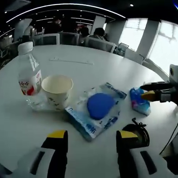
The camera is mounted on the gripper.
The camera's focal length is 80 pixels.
### Roughly how far is the point at (108, 28) from the blue tissue pack near (140, 102) in the actual scene? A rough figure will do. Use a full sentence.
The blue tissue pack near (140, 102) lies at a distance from the point at (108, 28) of about 5828 mm.

### Depth estimate for the blue tissue pack near (140, 102), please. A rough figure will do. Use a full sentence.
From where the picture was taken, the blue tissue pack near (140, 102) is about 266 mm away.

### Length of the straight line joining the point at (85, 54) and the point at (71, 111)? A rough figure will do. Use a full sentence.
Measured point to point, the point at (85, 54) and the point at (71, 111) are 558 mm apart.

### Which is farther away in this picture, the point at (71, 111) or the point at (85, 54)? Use a full sentence.
Comparing the point at (85, 54) and the point at (71, 111), the more distant object is the point at (85, 54).

